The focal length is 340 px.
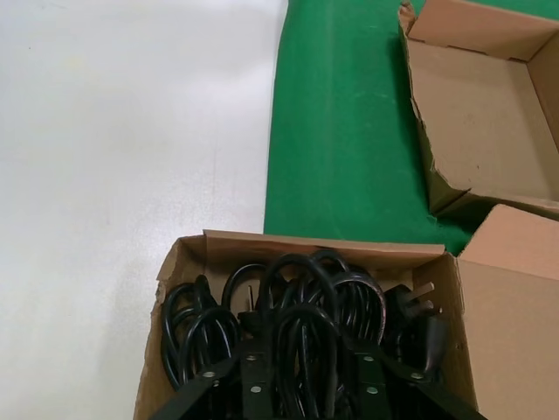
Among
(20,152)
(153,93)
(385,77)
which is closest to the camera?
(20,152)

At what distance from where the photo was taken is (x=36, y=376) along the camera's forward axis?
0.752ft

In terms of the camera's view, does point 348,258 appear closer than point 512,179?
Yes

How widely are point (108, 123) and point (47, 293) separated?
6.18 inches

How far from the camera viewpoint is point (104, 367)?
238mm

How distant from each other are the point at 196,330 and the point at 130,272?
0.304ft

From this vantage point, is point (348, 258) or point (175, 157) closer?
point (348, 258)

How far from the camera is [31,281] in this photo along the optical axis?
252mm

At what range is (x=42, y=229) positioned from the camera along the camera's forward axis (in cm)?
26.8

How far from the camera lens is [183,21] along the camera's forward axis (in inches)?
15.11

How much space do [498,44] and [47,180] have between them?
520 millimetres

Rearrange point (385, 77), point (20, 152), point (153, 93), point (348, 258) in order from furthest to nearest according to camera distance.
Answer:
point (385, 77)
point (153, 93)
point (20, 152)
point (348, 258)

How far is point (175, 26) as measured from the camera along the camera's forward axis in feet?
1.240

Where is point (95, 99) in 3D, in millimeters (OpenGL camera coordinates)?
(-177, 108, -324)

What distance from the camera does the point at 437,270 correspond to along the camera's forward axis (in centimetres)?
26.3

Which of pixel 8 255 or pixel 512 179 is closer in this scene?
pixel 8 255

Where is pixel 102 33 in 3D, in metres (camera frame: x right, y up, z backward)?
(-0.188, 0.188, -0.357)

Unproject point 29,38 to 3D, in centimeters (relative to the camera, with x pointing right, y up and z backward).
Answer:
(-25.2, 17.3, -33.8)

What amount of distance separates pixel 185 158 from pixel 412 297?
0.226m

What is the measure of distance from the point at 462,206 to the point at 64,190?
1.119 ft

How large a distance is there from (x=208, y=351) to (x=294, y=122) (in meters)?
0.228

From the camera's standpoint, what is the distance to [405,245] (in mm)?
251

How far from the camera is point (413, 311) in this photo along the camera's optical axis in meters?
0.241
